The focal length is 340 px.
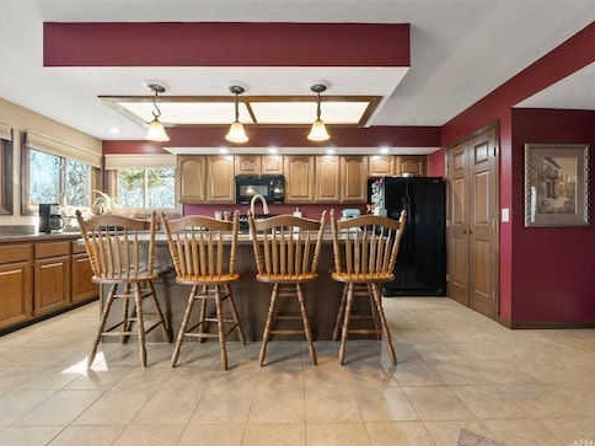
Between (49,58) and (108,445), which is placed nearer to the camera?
(108,445)

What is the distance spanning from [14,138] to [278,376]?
154 inches

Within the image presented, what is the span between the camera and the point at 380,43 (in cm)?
222

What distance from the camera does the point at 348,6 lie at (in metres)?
2.04

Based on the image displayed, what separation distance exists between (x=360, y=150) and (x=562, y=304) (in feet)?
9.78

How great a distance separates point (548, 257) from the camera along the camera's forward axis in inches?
122

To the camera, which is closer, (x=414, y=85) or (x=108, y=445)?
(x=108, y=445)

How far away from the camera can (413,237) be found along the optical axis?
14.5 feet

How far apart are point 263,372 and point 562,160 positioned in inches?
127

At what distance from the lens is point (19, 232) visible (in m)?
3.88

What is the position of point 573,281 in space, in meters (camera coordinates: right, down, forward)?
(2.57, 0.55, 3.09)

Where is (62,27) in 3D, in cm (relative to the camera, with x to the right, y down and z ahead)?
(-156, -130, 226)

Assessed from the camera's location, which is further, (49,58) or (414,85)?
(414,85)

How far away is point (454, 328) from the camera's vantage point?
311cm

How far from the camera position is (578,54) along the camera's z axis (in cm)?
222

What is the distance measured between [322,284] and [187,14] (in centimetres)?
213

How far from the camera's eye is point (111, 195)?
549cm

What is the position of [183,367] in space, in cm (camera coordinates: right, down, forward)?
(-75, 96, 233)

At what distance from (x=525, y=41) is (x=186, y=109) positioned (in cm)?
285

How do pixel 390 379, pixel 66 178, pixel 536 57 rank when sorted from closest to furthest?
pixel 390 379, pixel 536 57, pixel 66 178

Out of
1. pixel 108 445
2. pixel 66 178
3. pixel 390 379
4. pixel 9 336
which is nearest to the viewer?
pixel 108 445

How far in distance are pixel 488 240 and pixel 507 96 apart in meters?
1.43

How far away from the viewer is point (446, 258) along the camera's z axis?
444 centimetres
